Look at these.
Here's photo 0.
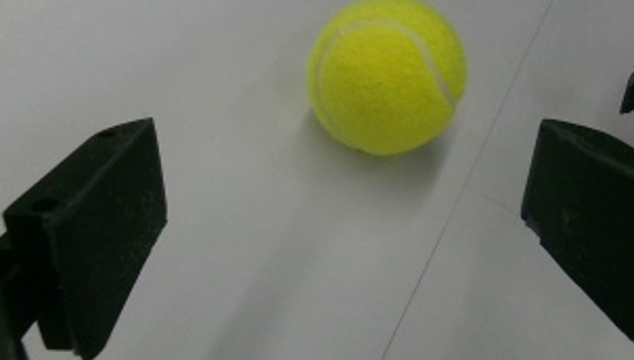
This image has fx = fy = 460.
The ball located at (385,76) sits 17 cm from the camera.
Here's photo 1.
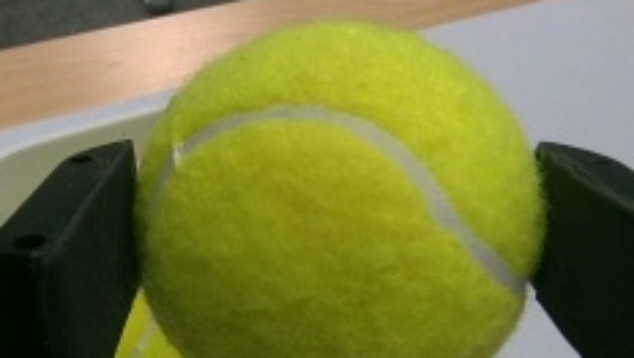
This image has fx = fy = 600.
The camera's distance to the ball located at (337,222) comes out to 9 cm.
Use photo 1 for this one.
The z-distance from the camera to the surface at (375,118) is 9 cm.
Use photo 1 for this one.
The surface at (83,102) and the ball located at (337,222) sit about 34 cm from each other.
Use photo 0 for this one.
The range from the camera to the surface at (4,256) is 7 cm.
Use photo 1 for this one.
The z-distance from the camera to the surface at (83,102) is 38 cm.
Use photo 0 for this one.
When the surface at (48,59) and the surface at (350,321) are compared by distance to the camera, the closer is the surface at (350,321).
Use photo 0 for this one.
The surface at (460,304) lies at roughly 18 cm from the camera.
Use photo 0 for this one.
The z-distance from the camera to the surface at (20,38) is 22 cm.
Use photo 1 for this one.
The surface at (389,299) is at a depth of 9 cm.
